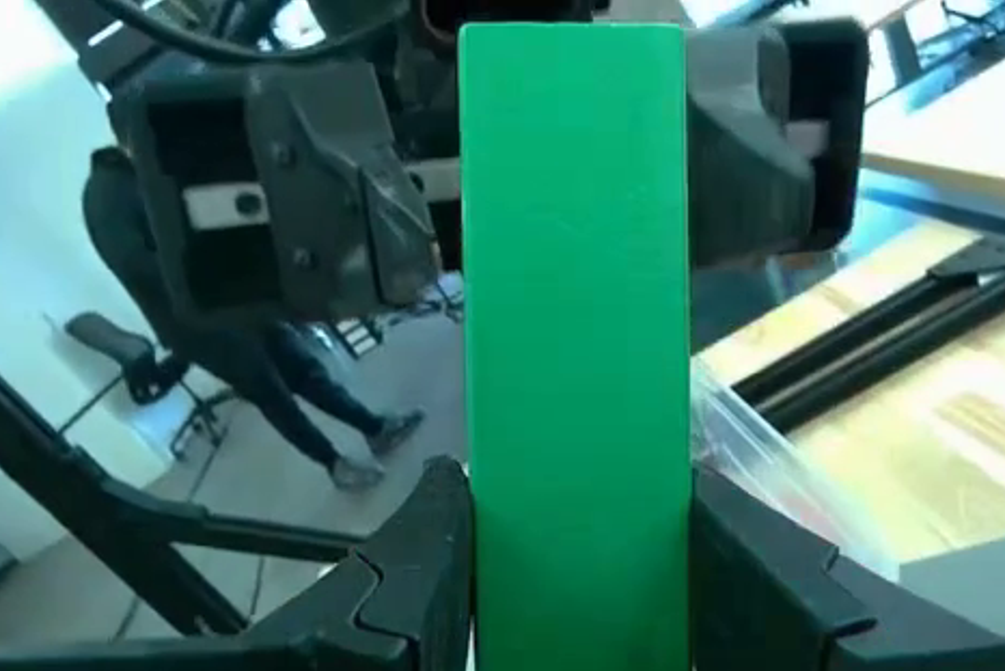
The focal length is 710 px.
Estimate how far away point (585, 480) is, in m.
0.092
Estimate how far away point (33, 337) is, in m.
4.253
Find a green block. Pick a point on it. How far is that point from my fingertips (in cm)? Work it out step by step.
Where the fingertips would meet: pixel (586, 503), depth ~ 10.9 cm
Green block: pixel (574, 89), depth ~ 9.1 cm
Ahead = object depth - fingertip depth = 9.1 - 10.9 = -1.8 cm
Right of the fingertips ~ -0.3 cm
Down from the fingertips ~ -5.6 cm
Distance = sqrt(ahead**2 + right**2 + down**2) = sqrt((-1.8)**2 + (-0.3)**2 + (-5.6)**2) = 5.9 cm
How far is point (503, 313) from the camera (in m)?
0.091
